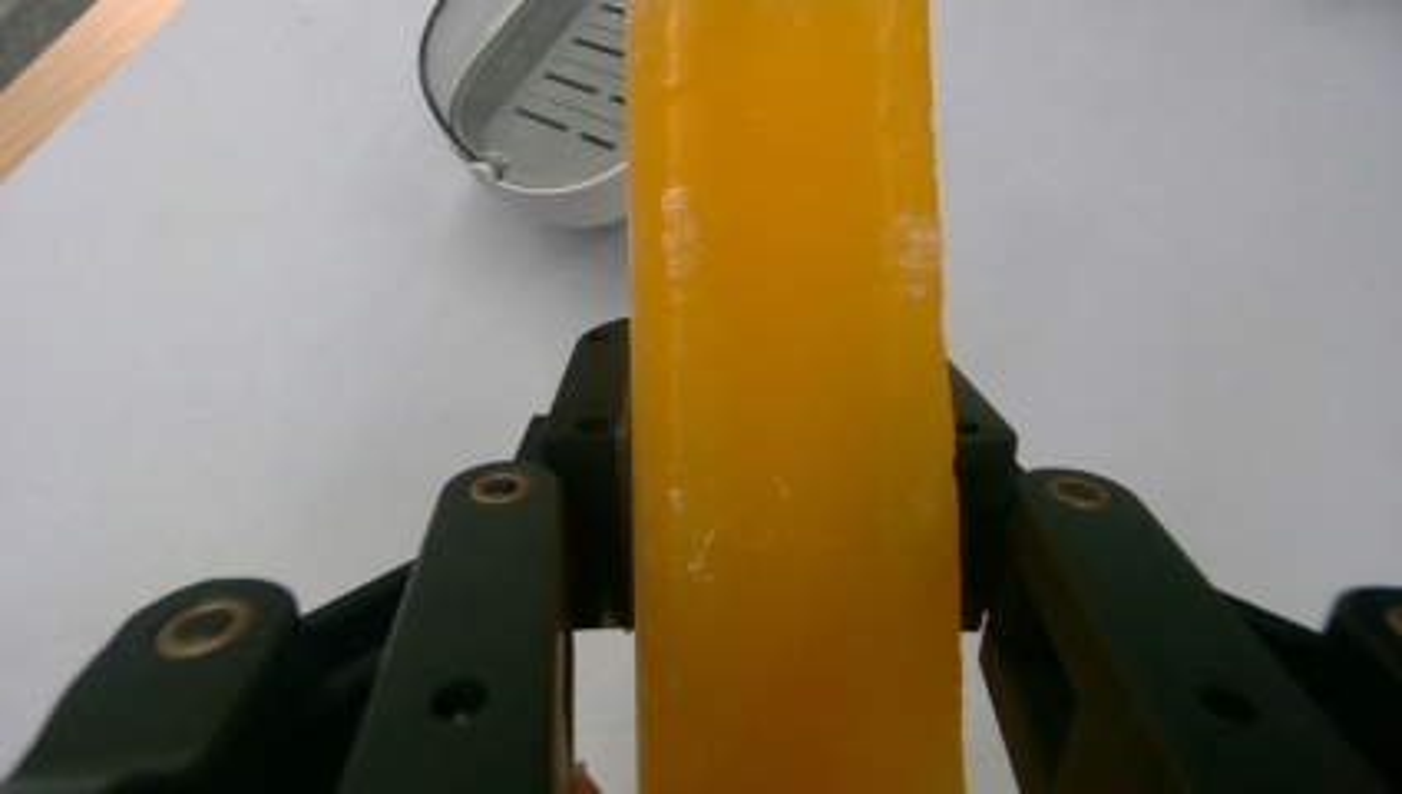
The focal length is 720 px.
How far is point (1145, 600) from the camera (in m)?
0.061
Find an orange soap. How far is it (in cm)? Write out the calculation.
Pixel: (795, 511)
Opposite edges: (632, 399), (946, 394)
Apparent size = sqrt((946 - 632)^2 + (399 - 394)^2) = 314 px
Actual size ≈ 3.4 cm
Distance from the camera = focal length * actual size / apparent size = 720 * 3.4 / 314 = 7.8 cm
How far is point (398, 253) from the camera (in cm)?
26.4
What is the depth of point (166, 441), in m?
0.252
